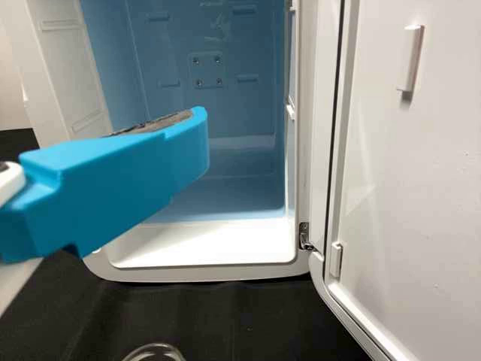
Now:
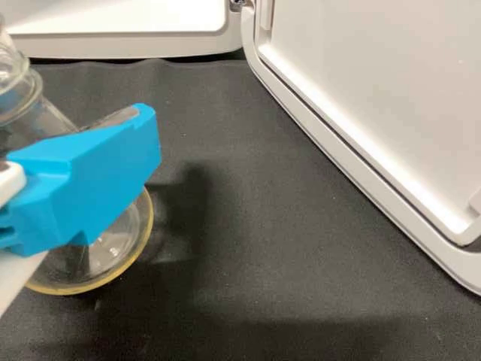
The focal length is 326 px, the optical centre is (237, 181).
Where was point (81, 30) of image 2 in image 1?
[180, 263]
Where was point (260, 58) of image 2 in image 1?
[330, 293]
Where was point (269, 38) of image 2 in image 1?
[338, 281]
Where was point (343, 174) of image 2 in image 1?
out of view
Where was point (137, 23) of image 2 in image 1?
[223, 255]
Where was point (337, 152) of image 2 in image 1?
out of view
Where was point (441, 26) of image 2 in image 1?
out of view
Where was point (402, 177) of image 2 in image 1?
out of view
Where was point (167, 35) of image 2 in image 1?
[248, 265]
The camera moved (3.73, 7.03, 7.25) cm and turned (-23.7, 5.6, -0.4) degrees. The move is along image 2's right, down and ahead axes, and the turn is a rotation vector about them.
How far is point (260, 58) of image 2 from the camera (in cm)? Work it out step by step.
Match in image 1: (330, 293)
Lens distortion: small
Without the rotation = (330, 293) rotated by (23.7, -5.6, 0.4) degrees = (292, 154)
Parallax in y = 154 - 58 = 96 px
Pixels from centre = 154 - 181 = -27 px
Depth = (focal length * move down - pixels from centre * move ahead) / parallax = (326 * 7.03 - (-27) * 7.25) / 96 = (2291.78 - (-195.75)) / 96 = 2487.53 / 96 = 25.9 cm
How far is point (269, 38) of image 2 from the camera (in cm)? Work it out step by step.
Match in image 1: (338, 281)
Lens distortion: small
Without the rotation = (338, 281) rotated by (23.7, -5.6, 0.4) degrees = (300, 143)
Parallax in y = 143 - 38 = 105 px
Pixels from centre = 143 - 181 = -38 px
Depth = (focal length * move down - pixels from centre * move ahead) / parallax = (326 * 7.03 - (-38) * 7.25) / 105 = (2291.78 - (-275.5)) / 105 = 2567.28 / 105 = 24.5 cm
